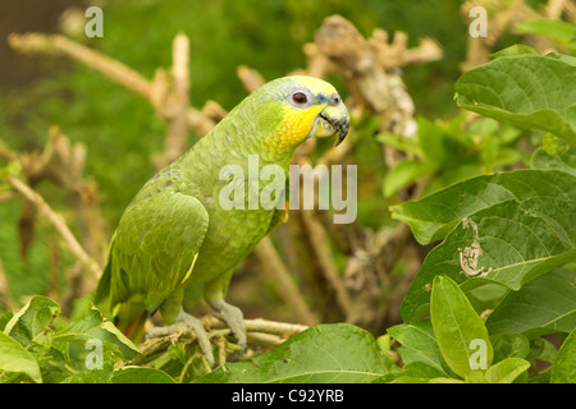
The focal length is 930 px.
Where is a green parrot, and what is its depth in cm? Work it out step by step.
Pixel: (197, 215)
Edges: (120, 327), (312, 79)
Apparent size = √((312 − 120)² + (327 − 79)²) = 314 px
True size ≈ 28.4 cm
Depth = focal length × true size ÷ apparent size = 930 × 28.4 ÷ 314 = 84.1 cm
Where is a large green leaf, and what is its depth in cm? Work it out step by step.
Pixel: (312, 359)
Edges: (197, 380), (379, 349)
Apparent size = √((379 − 197)² + (380 − 349)²) = 185 px
True size ≈ 13.4 cm
Depth = focal length × true size ÷ apparent size = 930 × 13.4 ÷ 185 = 67.4 cm
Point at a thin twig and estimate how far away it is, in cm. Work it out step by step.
Pixel: (179, 102)
Edges: (173, 160), (182, 33)
Apparent size = √((182 − 173)² + (160 − 33)²) = 127 px
True size ≈ 16.8 cm
Depth = focal length × true size ÷ apparent size = 930 × 16.8 ÷ 127 = 123.0 cm
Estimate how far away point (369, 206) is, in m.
1.51
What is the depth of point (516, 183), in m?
0.70
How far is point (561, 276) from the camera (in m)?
0.70
